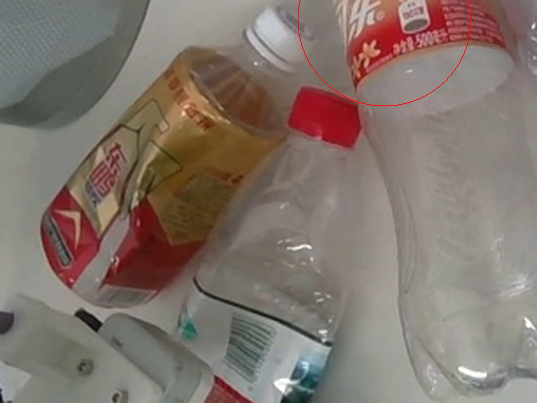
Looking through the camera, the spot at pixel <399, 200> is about 0.247 m away.
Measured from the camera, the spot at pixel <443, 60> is 0.235 m away.
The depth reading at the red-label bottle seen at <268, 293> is 0.310 m.
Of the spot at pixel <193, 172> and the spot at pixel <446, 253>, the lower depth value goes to the spot at pixel <446, 253>.
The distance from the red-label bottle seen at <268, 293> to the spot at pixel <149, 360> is 0.078 m.
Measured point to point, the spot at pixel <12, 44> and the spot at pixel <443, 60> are 0.293 m apart.
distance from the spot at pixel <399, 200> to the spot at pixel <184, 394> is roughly 0.107 m
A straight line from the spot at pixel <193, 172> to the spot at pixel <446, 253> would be 0.146 m long.
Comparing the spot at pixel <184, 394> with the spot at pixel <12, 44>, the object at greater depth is the spot at pixel <12, 44>.
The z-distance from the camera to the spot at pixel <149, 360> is 0.246 m.
